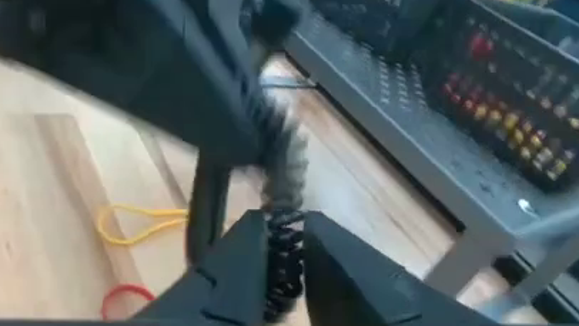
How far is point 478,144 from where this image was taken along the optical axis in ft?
0.773

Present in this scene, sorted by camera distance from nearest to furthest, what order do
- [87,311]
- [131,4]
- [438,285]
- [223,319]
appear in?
[223,319]
[131,4]
[438,285]
[87,311]

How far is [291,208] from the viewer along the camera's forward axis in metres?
0.108

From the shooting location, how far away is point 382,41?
275 mm

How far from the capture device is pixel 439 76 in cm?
25.0

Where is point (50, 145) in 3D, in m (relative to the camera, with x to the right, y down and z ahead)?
(-0.166, -0.012, 0.306)

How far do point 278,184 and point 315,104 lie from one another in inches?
16.61

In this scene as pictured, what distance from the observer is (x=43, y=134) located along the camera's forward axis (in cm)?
31.0

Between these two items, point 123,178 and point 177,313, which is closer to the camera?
point 177,313

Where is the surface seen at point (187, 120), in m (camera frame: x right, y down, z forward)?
(-0.027, -0.011, 0.120)

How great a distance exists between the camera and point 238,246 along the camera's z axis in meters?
0.083

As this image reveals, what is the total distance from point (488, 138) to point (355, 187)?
0.640ft

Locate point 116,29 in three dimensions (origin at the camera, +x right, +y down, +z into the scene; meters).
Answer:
(-0.048, -0.037, 0.124)

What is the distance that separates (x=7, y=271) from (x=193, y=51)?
18.2cm

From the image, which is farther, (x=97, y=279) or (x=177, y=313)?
(x=97, y=279)

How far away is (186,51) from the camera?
117 mm

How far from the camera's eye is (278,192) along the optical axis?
0.110 m

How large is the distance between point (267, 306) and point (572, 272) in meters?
2.611

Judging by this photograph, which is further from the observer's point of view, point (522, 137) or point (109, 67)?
point (522, 137)

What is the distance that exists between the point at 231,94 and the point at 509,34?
0.155 m

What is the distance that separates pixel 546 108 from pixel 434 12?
0.242 ft

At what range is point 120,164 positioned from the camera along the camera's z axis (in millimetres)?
320

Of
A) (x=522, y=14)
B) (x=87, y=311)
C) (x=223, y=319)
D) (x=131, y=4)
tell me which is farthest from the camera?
(x=522, y=14)
